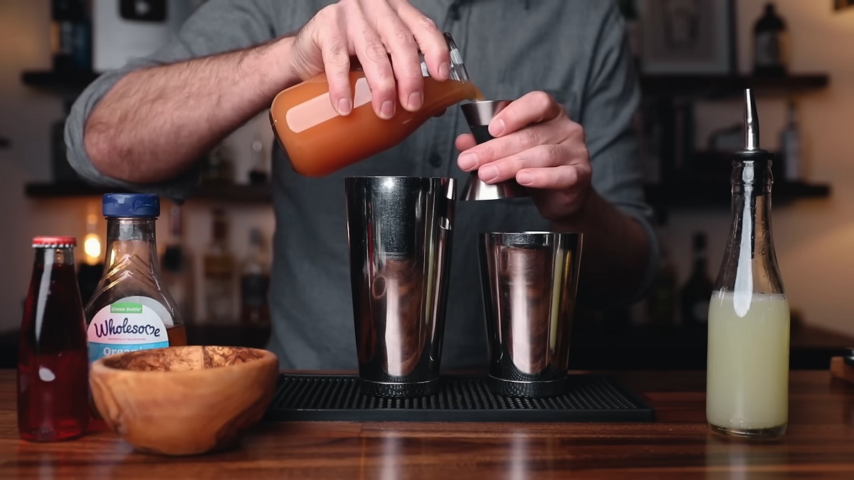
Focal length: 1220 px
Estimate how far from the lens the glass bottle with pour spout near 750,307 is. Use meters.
0.924 meters.

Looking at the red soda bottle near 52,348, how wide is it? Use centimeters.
5.0 centimeters or so.

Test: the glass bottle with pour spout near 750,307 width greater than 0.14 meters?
Nope

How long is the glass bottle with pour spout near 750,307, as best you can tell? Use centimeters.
I make the glass bottle with pour spout near 750,307 about 26.2 centimeters.

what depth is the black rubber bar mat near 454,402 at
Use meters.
That's 0.994 meters.

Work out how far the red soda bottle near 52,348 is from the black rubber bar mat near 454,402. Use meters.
Somewhere around 0.317 meters.

